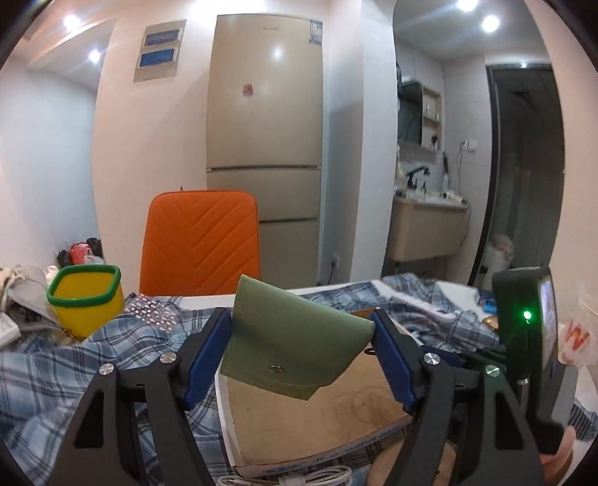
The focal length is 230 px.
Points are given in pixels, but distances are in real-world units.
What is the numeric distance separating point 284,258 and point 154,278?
2.137ft

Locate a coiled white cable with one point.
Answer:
(287, 479)

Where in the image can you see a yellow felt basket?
(86, 300)

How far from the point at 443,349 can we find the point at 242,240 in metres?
0.496

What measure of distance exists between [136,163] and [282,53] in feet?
3.661

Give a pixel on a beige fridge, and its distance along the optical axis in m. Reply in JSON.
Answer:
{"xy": [265, 122], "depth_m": 0.902}

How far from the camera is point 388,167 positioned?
121.4 cm

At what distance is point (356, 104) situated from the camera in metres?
1.121

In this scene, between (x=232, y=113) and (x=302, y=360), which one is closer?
(x=302, y=360)

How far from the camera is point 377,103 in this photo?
1.073 meters

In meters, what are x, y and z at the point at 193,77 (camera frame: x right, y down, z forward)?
(-0.680, -1.082, 1.106)

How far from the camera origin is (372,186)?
1.225 m

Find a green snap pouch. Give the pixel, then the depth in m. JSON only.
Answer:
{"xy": [291, 338], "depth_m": 0.108}

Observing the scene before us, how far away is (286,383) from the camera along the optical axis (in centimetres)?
12.1

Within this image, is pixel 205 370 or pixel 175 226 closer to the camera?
pixel 205 370

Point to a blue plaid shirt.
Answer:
(44, 376)

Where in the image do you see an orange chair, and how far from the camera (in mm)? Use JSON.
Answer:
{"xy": [201, 242], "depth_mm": 582}

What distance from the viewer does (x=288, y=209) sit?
41.73 inches

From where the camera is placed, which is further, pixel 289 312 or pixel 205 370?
pixel 289 312

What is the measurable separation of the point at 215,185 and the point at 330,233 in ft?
3.009

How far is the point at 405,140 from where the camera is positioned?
159.9 cm

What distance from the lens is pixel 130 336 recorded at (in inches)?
9.58

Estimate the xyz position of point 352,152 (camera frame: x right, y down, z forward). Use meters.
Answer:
(0.306, -0.521, 1.240)
